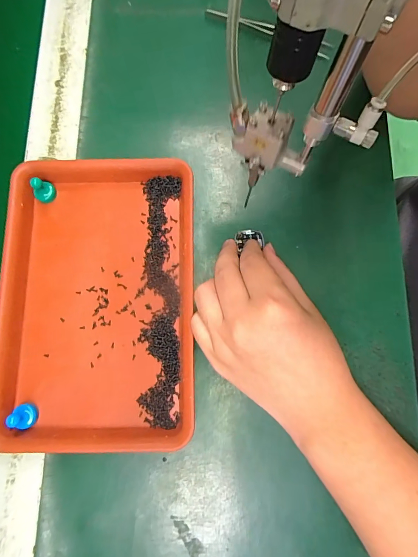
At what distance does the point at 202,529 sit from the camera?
24.0 cm

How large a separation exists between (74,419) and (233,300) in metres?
0.161

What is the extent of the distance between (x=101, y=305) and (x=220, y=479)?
168 millimetres

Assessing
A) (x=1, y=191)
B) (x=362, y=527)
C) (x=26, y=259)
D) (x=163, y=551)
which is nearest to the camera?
(x=362, y=527)

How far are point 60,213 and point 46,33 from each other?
201 millimetres

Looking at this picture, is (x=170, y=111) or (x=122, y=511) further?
(x=170, y=111)

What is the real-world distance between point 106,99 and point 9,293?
0.204 metres

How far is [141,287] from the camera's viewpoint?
27.8cm

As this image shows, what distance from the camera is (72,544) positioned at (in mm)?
236

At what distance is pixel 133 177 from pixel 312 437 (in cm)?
25.2

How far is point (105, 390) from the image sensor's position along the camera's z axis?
0.260 metres

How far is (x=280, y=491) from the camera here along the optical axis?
248 millimetres

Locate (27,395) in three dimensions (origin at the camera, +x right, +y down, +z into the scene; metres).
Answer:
(-0.147, 0.094, 0.258)

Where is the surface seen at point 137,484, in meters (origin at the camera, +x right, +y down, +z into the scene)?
(-0.055, 0.160, 0.248)

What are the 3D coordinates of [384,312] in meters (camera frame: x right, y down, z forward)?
(0.148, 0.029, 0.278)

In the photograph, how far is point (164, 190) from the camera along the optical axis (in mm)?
294

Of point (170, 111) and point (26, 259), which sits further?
point (170, 111)

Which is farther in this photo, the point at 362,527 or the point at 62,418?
the point at 62,418

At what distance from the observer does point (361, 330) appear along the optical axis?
0.891ft

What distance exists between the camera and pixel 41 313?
0.890ft

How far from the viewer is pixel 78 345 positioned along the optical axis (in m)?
0.268

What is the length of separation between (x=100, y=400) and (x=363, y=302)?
231mm

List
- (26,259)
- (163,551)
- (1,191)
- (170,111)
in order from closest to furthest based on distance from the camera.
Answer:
1. (163,551)
2. (26,259)
3. (170,111)
4. (1,191)
